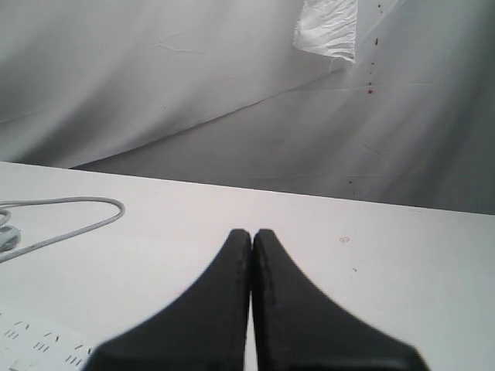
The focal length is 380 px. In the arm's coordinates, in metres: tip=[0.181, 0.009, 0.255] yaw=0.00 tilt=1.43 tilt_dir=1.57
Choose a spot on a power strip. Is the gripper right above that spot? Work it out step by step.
Power strip: at (33, 344)
Going straight down, the gripper lands: below the picture
Offset right in the picture ~ -0.216 m
Offset up in the picture ~ 0.171 m
Picture right, in the arm's axes = (cos(yaw), sin(yaw)) = (cos(0.00), sin(0.00)) = (1.000, 0.000)
Picture up, in the arm's axes = (-sin(yaw), cos(yaw)) = (0.000, 1.000)
Move = offset right * picture right + offset up * picture up = -0.216 * (1.000, 0.000) + 0.171 * (0.000, 1.000) = (-0.216, 0.171) m
Goal = tip + move = (0.181, 0.009) + (-0.216, 0.171) = (-0.035, 0.180) m
Length of the move = sqrt((-0.216)**2 + 0.171**2) = 0.275 m
Lined up (within 0.02 m)? 0.275 >= 0.02, so no
